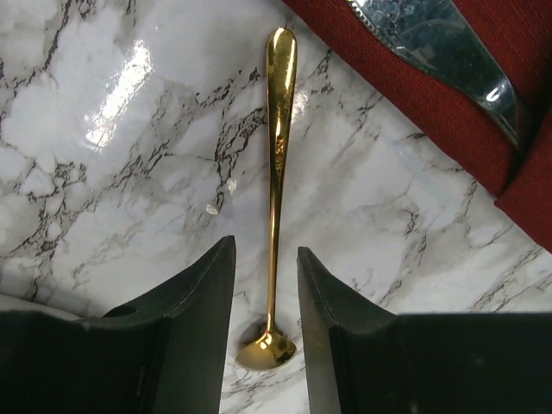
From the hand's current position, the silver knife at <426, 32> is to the right.
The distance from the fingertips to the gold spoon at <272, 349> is 3.9 in.
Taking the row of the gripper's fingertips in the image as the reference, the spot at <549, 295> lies below it.
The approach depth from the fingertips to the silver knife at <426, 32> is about 1.3 in.
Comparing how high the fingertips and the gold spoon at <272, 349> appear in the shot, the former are higher.
